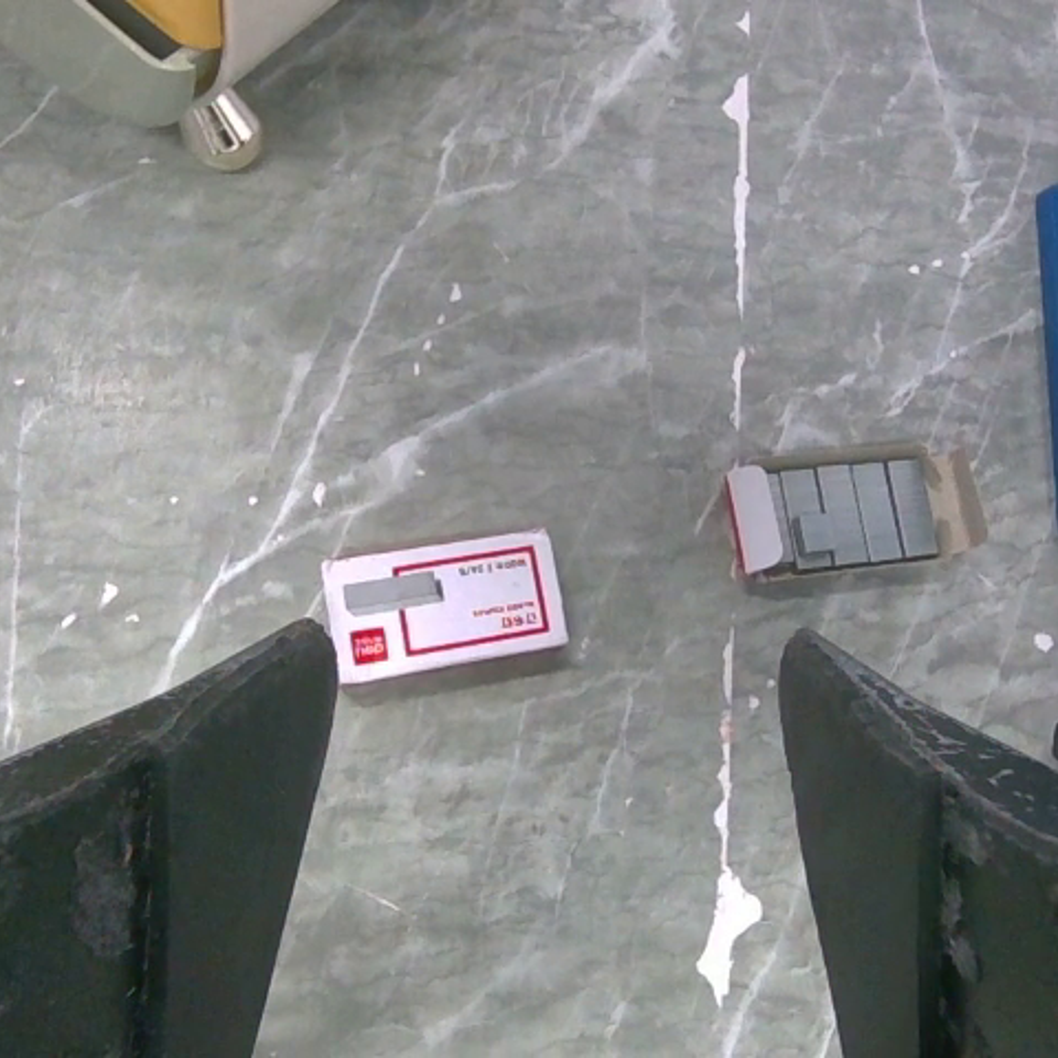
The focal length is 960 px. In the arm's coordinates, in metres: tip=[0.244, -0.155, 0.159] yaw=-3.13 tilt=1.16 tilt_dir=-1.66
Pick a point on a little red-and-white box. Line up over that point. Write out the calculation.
Little red-and-white box: at (441, 605)
Spot straight below the gripper: (461, 717)
Error right in the image ≈ -0.009 m
Error up in the image ≈ 0.031 m
Image right, in the arm's axes = (cos(yaw), sin(yaw)) = (cos(-3.13), sin(-3.13)) = (-1.000, -0.012)
Image up, in the arm's axes = (-sin(yaw), cos(yaw)) = (0.012, -1.000)
Move = error right × image right + error up × image up = -0.009 × (-1.000, -0.012) + 0.031 × (0.012, -1.000) = (0.009, -0.031) m
New position = tip + move = (0.244, -0.155) + (0.009, -0.031) = (0.253, -0.186) m
Distance to move = √(0.009² + (-0.031)²) = 0.032 m
Already lined up (within 0.02 m)? 0.032 ≥ 0.02, so no
